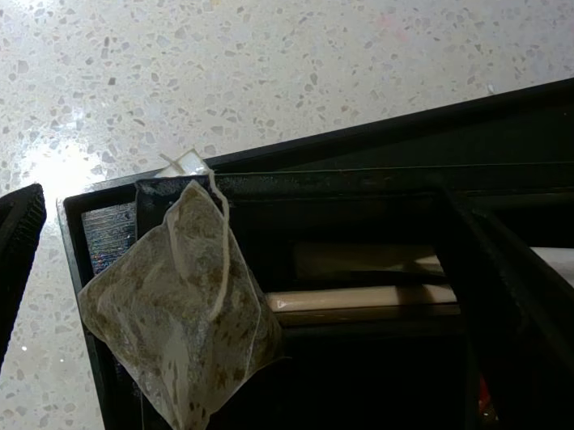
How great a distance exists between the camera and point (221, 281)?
98 millimetres

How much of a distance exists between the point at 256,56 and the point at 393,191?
114 mm

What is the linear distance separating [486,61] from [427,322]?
6.15 inches

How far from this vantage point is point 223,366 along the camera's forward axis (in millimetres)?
100

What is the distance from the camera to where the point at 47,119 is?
0.195m

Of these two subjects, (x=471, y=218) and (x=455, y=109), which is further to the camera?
(x=455, y=109)

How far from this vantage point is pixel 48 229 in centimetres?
19.0

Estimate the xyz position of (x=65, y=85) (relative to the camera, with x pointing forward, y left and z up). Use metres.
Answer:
(0.198, 0.090, 0.053)

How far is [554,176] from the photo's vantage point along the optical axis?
0.484 feet

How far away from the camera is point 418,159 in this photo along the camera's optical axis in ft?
0.760

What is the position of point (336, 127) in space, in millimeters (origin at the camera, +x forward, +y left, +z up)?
(224, -19, 37)

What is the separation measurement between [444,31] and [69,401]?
0.713 feet

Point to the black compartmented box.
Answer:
(374, 406)

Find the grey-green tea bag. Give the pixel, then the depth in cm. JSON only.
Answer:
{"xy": [182, 317], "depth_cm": 9.7}

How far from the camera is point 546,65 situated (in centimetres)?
25.0

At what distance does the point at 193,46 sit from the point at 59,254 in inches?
3.95

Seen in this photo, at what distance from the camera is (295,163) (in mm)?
218
